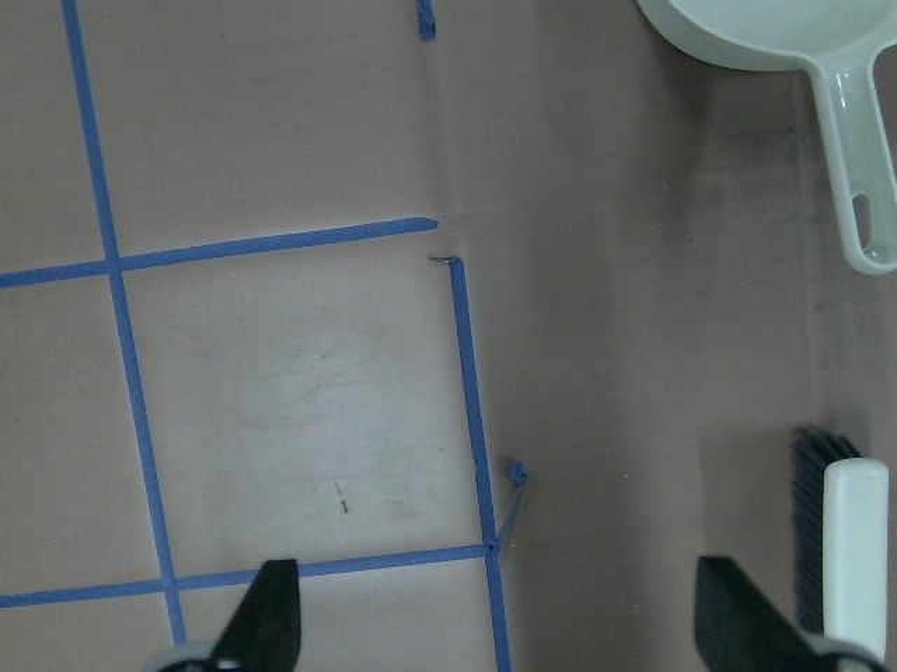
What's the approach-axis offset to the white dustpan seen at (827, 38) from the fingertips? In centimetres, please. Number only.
29.9
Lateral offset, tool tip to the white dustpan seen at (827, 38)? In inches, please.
right 9.3
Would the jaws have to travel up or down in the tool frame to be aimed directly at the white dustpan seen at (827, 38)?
up
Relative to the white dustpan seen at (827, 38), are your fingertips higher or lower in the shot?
lower
